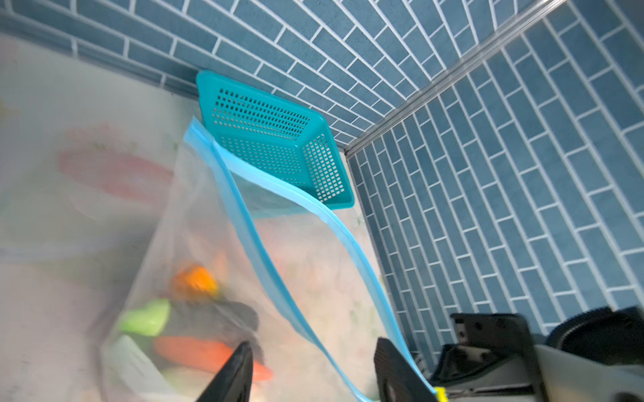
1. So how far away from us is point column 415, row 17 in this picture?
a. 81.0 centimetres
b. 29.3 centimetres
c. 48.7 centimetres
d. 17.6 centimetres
c. 48.7 centimetres
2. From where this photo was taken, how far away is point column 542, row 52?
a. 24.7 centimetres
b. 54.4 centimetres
b. 54.4 centimetres
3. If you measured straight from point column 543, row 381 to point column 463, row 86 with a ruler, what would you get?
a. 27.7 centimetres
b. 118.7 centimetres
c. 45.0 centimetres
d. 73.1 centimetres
d. 73.1 centimetres
